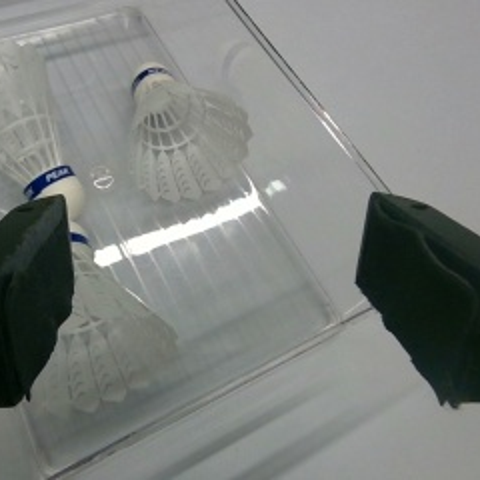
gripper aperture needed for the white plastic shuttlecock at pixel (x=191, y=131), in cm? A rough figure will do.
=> 7
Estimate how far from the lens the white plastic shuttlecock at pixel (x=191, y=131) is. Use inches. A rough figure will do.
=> 10
